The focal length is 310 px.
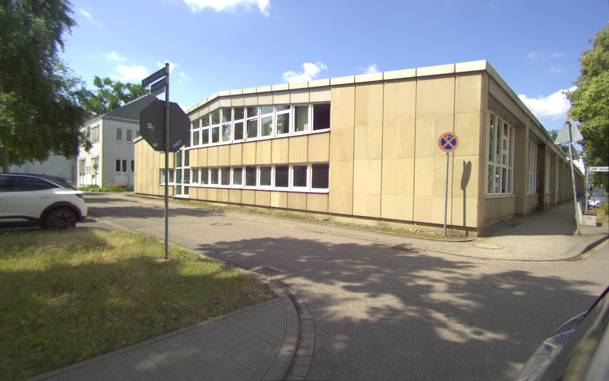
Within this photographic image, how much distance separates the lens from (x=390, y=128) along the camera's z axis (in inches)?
442

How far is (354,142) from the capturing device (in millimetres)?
12246

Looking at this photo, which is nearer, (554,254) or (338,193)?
(554,254)

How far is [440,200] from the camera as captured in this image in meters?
10.0

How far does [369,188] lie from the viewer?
11.8 metres

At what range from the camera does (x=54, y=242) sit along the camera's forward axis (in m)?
5.90

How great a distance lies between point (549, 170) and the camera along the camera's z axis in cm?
2525

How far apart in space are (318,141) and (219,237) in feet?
21.5

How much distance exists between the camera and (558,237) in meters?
9.04

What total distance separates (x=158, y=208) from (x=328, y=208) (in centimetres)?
980

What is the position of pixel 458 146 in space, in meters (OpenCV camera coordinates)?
(4.96, -1.22, 9.89)

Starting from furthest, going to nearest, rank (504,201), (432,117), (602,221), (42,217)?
(602,221) → (504,201) → (432,117) → (42,217)

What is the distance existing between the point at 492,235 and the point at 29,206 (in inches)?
495

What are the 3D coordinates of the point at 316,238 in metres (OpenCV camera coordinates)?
(0.43, 1.39, 8.83)

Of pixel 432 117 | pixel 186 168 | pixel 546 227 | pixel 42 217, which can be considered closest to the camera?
pixel 42 217

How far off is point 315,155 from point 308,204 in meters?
2.10

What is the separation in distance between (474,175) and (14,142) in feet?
64.2

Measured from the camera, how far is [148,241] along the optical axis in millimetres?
7532

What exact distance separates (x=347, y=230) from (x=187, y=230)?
201 inches

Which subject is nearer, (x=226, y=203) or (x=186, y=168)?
(x=226, y=203)

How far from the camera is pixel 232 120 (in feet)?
59.8

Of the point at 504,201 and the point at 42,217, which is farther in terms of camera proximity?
the point at 504,201

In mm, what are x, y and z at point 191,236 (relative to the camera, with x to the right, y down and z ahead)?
(-3059, 1325, 8812)
